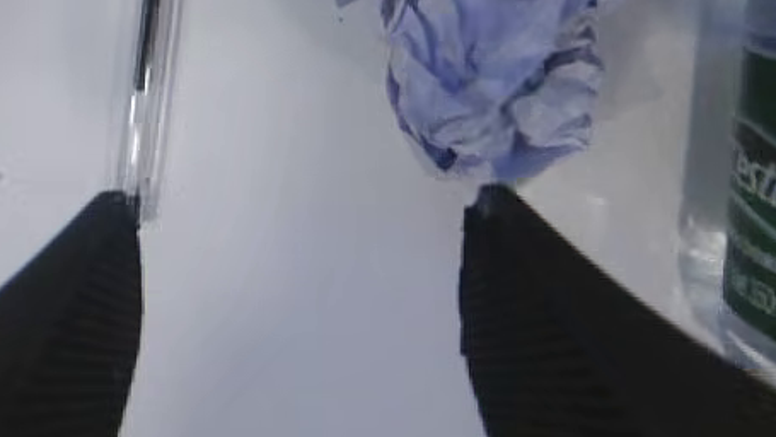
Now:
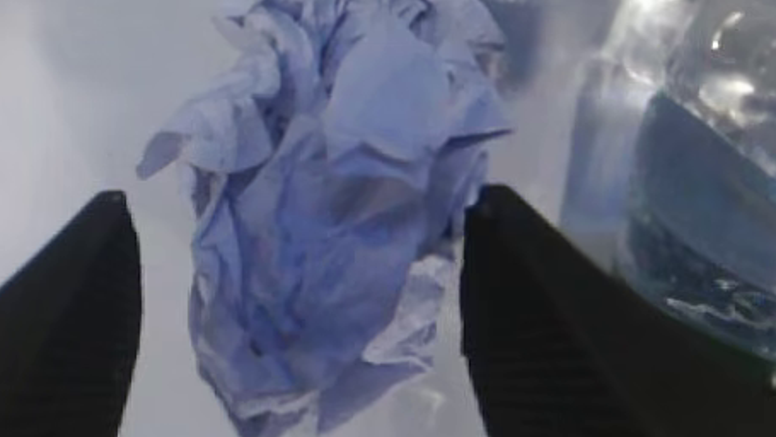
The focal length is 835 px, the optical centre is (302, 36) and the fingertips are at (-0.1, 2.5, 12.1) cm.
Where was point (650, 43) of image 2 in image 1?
out of view
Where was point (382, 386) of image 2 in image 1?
[549, 160]
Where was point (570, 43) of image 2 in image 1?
out of view
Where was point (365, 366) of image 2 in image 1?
[532, 148]
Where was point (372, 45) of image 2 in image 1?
out of view
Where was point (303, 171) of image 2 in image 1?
out of view
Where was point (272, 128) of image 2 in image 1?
out of view
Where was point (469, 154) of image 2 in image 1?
out of view
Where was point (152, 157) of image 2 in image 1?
out of view
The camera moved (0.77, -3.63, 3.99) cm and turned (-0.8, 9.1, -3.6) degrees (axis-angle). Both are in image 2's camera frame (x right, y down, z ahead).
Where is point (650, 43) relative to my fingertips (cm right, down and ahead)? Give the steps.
In image 1: out of view, so can't triangulate
Depth ≈ 16.8 cm
Right of the camera = (x - centre x) * depth / focal length = (650 - 302) * 16.8 / 835 = 7.0 cm
Down from the camera = (y - centre y) * depth / focal length = (43 - 36) * 16.8 / 835 = 0.1 cm
Offset = (right, down, depth) - fingertips = (7.0, 0.1, 16.8) - (-0.1, 2.5, 12.1) = (7.1, -2.4, 4.7) cm
Between the fingers? no
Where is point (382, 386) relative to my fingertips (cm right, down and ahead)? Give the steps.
In image 1: (549, 160)
Lens distortion: small
Without the rotation = (549, 160) rotated by (0.8, -9.1, 3.6) degrees = (402, 155)
Disparity in y = 155 - 386 = -231 px
Pixels from centre = 155 - 36 = 119 px
Depth = (focal length * move down - pixels from centre * move ahead) / disparity = (835 * (-3.63) - 119 * 3.99) / (-231) = (-3031.05 - 474.81) / (-231) = -3505.86 / (-231) = 15.2 cm
Right of the camera = (x - centre x) * depth / focal length = (382 - 302) * 15.2 / 835 = 1.5 cm
Down from the camera = (y - centre y) * depth / focal length = (386 - 36) * 15.2 / 835 = 6.4 cm
Offset = (right, down, depth) - fingertips = (1.5, 6.4, 15.2) - (-0.1, 2.5, 12.1) = (1.6, 3.9, 3.1) cm
Between the fingers? no
